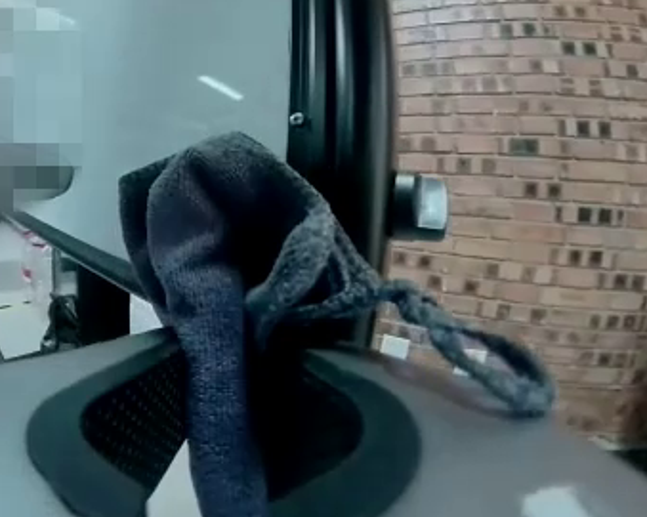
Question: Is the spot at pixel (426, 115) nearer than 36 centimetres to the camera or not? Answer yes or no.
Answer: No.

Question: Tell me which of the spot at pixel (460, 88) and the spot at pixel (20, 306) is more distant from the lens.
Answer: spot at pixel (20, 306)

Question: I want to know how far the spot at pixel (426, 115) is from the spot at pixel (466, 4). Report lengths in centimetres. Roughly is fine.
Answer: 39

Question: What's the distance to the spot at pixel (466, 294) from the camera position? Report lengths in centimetres. Roughly is fine.
Answer: 93

Question: How far does the camera sit from the spot at pixel (466, 4)? Report lengths in centimetres. Roughly is fine.
Answer: 71

Question: Find the depth of the spot at pixel (457, 138). Report lengths in centimetres. Roughly is fine.
Answer: 85

Question: what is distance of the spot at pixel (428, 252) to the camera
Report lengths in centimetres. Roughly is fine.
Answer: 95

Question: Taking depth into account, what's the distance between the spot at pixel (457, 138) and the spot at pixel (428, 252)? Report lengths in centimetres. Roughly is fine.
Answer: 36

